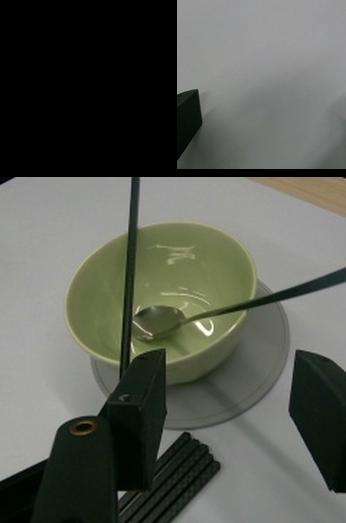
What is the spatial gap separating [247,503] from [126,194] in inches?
14.19

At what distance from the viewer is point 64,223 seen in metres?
0.373

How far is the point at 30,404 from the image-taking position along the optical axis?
0.250 m

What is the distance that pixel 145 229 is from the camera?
0.233m

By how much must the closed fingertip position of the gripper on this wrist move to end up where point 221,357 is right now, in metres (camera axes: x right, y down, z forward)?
(0.012, -0.002, 0.081)

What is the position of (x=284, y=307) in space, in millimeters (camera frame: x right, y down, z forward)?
(95, -36, 258)

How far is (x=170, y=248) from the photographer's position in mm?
240

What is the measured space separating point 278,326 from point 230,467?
0.115 metres

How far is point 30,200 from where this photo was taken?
0.411m

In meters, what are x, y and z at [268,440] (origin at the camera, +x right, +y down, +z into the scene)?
(0.064, 0.060, 0.202)

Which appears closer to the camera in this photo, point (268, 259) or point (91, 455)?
point (91, 455)

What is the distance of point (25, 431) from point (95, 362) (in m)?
0.071

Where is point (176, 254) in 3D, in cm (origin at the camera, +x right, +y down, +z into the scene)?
(0.3, -7.4, 24.1)

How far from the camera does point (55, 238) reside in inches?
14.17

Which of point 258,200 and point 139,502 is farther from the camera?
point 258,200

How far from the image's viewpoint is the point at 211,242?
224 millimetres

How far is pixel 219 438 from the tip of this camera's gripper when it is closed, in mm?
112

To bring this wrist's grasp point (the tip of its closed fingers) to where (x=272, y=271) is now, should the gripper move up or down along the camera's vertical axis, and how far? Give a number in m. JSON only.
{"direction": "up", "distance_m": 0.079}

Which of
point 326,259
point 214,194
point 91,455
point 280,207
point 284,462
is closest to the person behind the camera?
point 91,455

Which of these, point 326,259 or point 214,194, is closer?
point 326,259

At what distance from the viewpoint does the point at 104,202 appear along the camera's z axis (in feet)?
1.264

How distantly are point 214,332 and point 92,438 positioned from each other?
0.178 m

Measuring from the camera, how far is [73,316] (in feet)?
0.661

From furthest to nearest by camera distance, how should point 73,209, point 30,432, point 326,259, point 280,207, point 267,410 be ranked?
1. point 73,209
2. point 280,207
3. point 326,259
4. point 30,432
5. point 267,410

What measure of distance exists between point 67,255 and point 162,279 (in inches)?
5.59

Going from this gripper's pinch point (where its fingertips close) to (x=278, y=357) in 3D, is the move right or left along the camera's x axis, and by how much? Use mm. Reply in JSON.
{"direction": "right", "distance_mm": 61}
